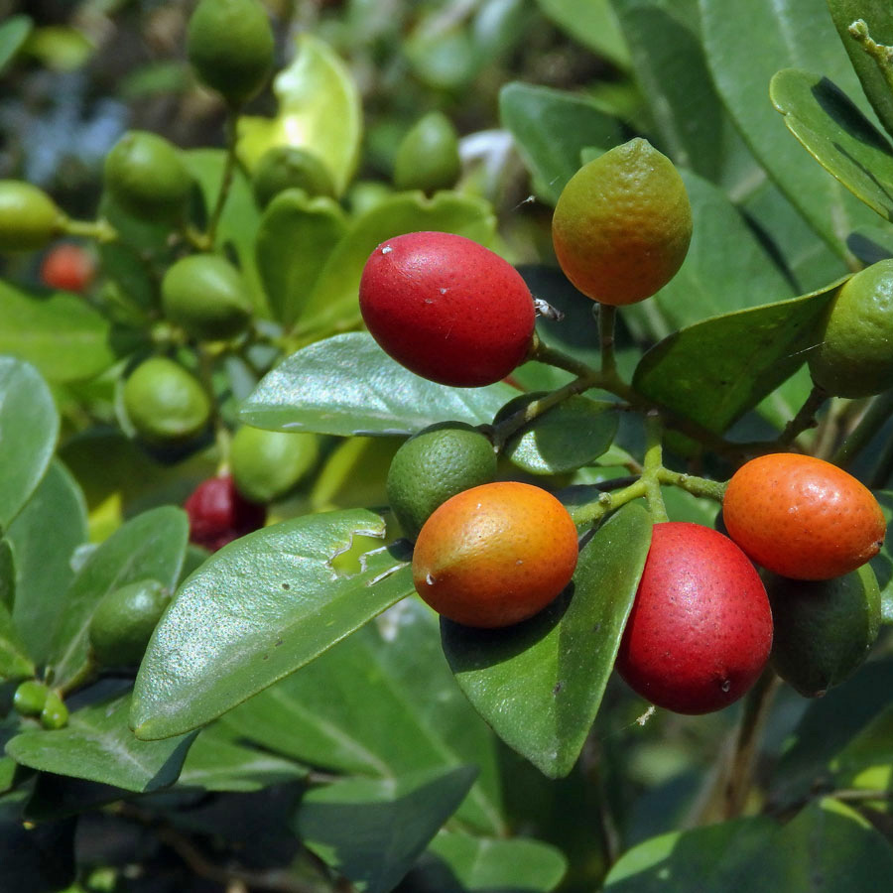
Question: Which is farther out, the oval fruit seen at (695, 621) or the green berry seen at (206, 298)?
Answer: The green berry

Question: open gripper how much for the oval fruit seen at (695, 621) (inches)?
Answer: 0.4 inches

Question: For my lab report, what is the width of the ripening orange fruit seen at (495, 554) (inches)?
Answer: 0.4 inches

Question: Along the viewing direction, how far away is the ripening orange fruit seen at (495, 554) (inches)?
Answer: 4.2 inches

